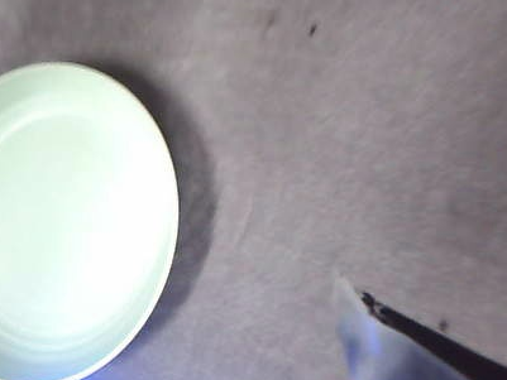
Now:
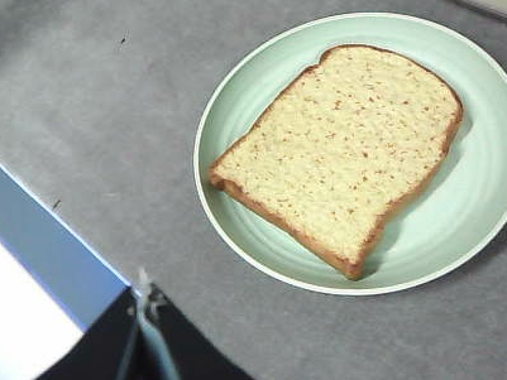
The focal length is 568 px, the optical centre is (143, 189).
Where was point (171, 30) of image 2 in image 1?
out of view
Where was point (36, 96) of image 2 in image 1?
out of view
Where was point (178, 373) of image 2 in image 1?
on the gripper
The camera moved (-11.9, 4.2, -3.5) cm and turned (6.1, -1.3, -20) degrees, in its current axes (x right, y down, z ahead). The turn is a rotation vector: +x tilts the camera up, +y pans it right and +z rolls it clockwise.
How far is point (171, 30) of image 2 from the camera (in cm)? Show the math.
In image 1: out of view, so can't triangulate
Estimated depth ≈ 48.1 cm
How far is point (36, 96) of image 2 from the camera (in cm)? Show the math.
In image 1: out of view, so can't triangulate
Estimated depth ≈ 50.7 cm
